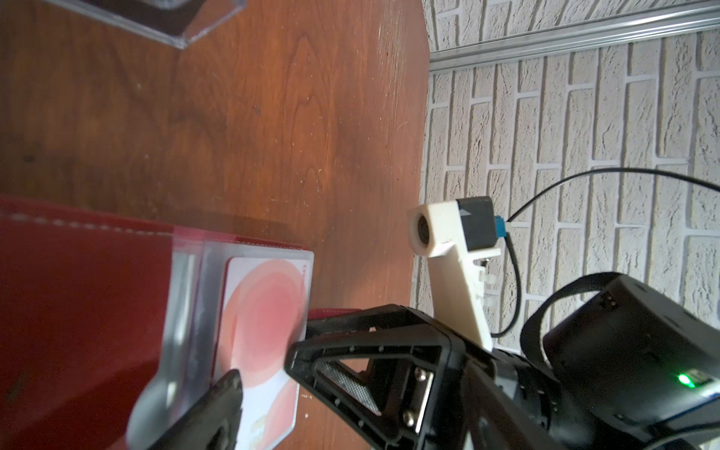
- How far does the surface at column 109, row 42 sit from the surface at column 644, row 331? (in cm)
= 23.8
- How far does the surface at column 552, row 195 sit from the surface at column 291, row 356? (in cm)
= 62.6
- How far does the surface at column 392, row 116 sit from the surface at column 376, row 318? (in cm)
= 27.4
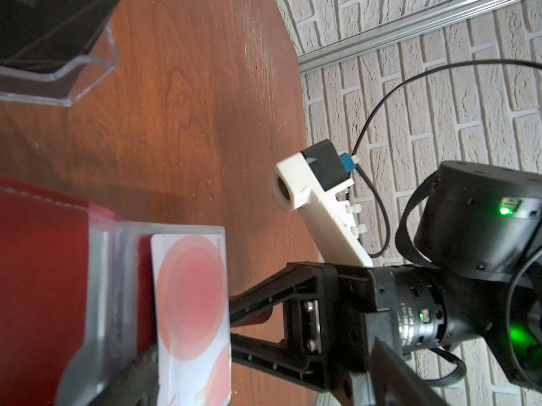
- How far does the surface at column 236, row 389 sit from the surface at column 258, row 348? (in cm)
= 8.5
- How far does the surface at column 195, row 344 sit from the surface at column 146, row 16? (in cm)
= 17.8
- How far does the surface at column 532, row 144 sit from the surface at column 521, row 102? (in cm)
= 8.6
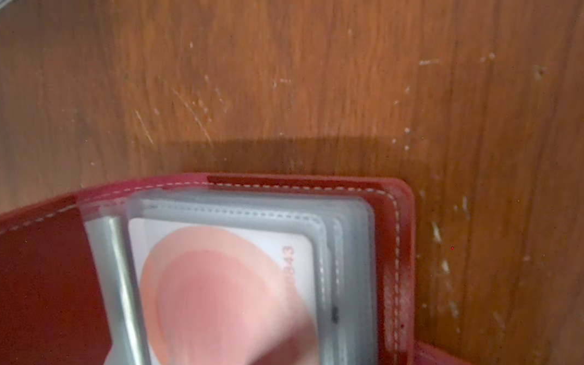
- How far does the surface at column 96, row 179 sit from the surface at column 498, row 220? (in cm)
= 12.6
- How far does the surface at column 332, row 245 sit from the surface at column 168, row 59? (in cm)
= 7.1
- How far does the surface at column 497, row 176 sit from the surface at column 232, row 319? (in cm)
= 7.1
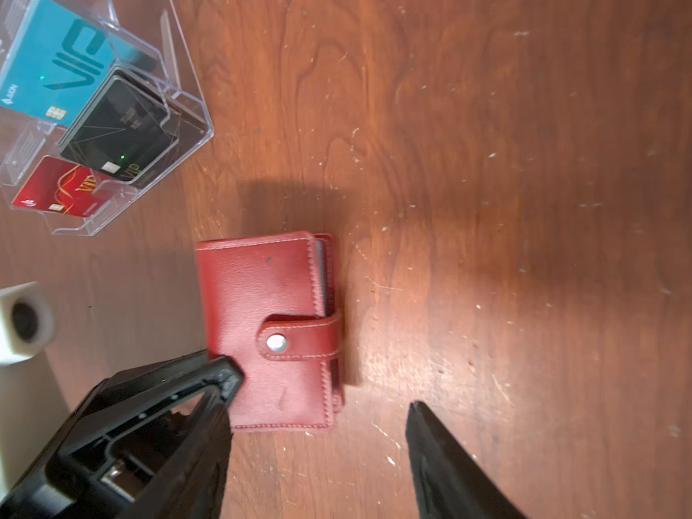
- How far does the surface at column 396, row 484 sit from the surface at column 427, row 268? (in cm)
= 12.4
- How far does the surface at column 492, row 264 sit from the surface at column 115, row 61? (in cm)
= 21.5
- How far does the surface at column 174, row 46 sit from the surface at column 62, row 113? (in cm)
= 8.5
